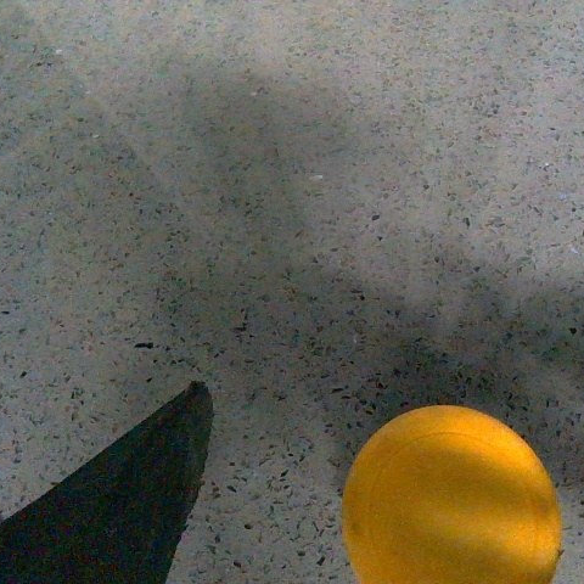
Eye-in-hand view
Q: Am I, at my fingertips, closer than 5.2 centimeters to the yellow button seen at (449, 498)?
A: yes
